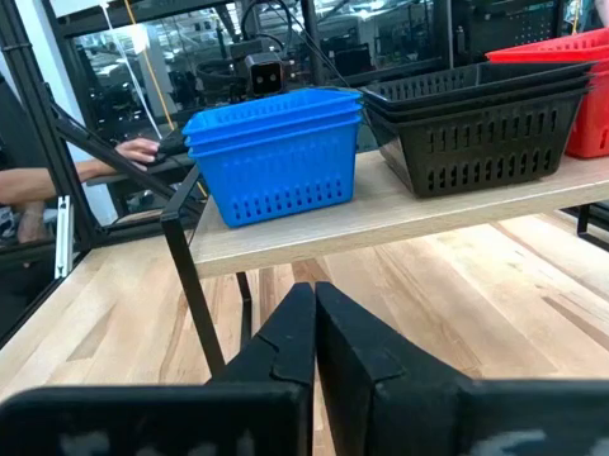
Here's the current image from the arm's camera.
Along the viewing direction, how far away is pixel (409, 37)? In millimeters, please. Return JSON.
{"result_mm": 3322}
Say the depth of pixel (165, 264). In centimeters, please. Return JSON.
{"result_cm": 64.1}
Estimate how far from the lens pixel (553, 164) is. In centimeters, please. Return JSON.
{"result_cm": 26.2}
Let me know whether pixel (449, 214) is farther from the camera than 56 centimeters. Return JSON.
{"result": false}
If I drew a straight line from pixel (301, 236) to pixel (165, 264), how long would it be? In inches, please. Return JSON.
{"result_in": 17.6}
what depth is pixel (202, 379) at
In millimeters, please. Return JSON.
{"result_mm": 376}
